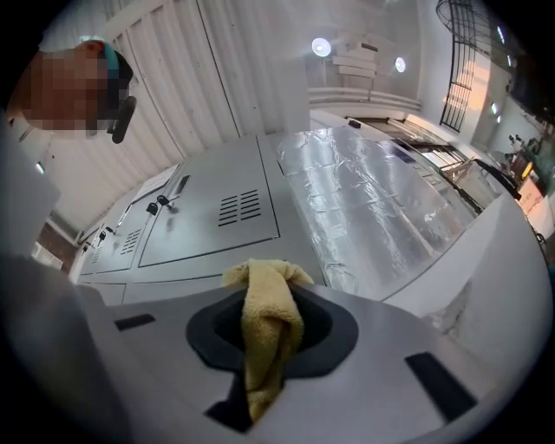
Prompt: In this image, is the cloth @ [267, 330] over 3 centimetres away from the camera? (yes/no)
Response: yes

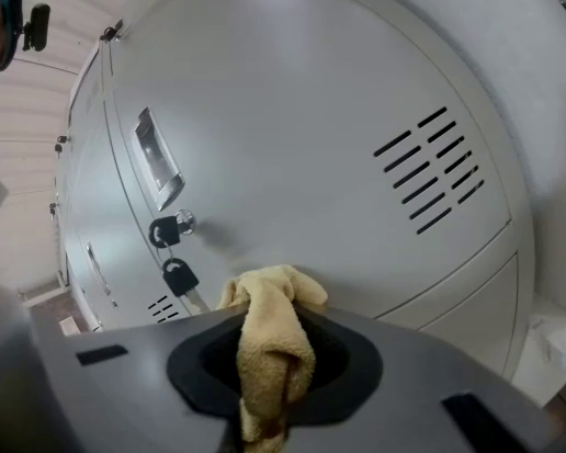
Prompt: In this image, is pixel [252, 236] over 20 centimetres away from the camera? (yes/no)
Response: no

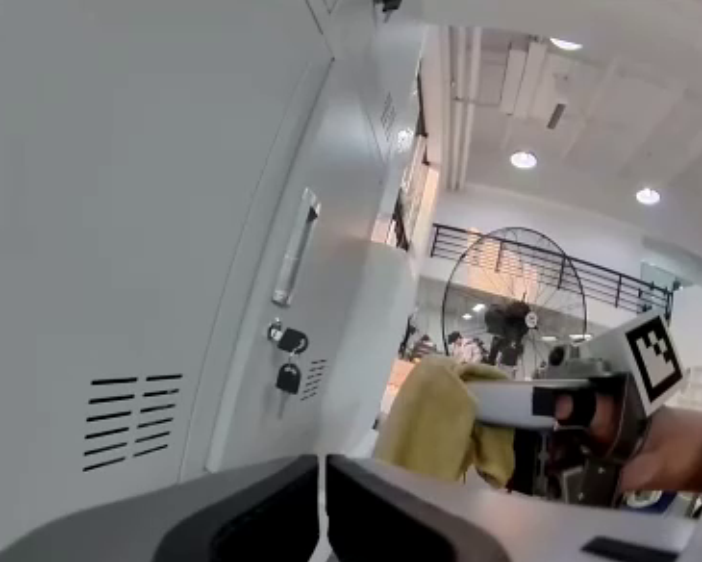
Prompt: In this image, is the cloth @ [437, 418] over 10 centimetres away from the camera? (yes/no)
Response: yes

